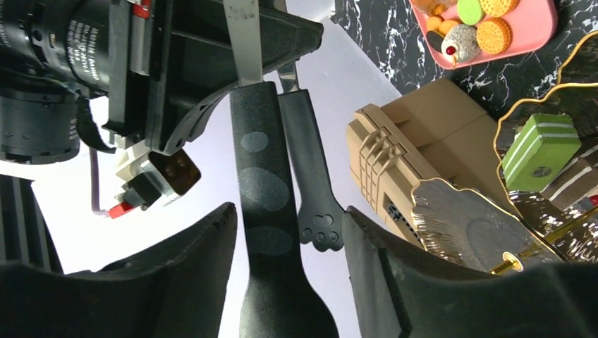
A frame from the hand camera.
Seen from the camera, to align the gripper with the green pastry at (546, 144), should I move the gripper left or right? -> Right
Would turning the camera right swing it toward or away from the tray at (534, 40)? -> Toward
